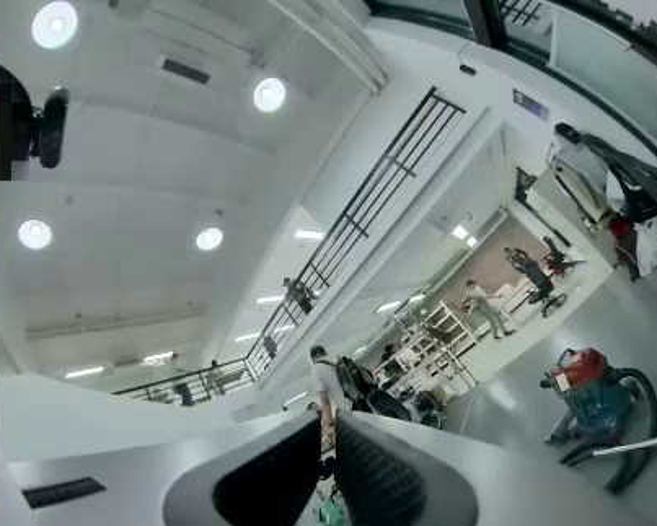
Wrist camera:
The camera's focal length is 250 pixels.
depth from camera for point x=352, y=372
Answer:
2.30 m
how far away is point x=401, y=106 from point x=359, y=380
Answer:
4.60 m
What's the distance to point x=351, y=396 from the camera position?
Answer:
2.14 m
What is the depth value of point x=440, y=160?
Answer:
3.44 m
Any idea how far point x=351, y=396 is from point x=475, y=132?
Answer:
3.90 m
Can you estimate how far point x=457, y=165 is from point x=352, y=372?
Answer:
3.24 m
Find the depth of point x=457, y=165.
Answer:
3.37 m
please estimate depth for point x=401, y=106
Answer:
4.14 m
